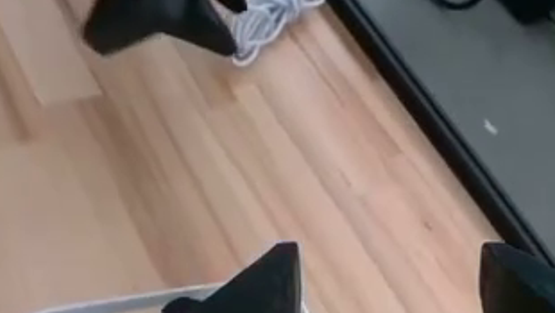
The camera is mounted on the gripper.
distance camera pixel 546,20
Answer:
In camera coordinates, pixel 546,20 has a depth of 269.4 centimetres.
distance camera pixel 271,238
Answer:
In camera coordinates, pixel 271,238 has a depth of 40.8 centimetres.
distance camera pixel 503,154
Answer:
In camera coordinates, pixel 503,154 has a depth of 201.8 centimetres.
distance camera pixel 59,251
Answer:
In camera coordinates, pixel 59,251 has a depth of 35.3 centimetres.
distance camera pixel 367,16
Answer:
In camera coordinates, pixel 367,16 has a depth of 57.1 centimetres.
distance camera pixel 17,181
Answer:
In camera coordinates, pixel 17,181 has a depth of 36.9 centimetres.
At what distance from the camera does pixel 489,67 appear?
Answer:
Measured from the camera, pixel 489,67 is 230.4 centimetres away.
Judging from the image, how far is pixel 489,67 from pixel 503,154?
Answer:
The 3D distance between pixel 489,67 and pixel 503,154 comes to 46.4 centimetres.
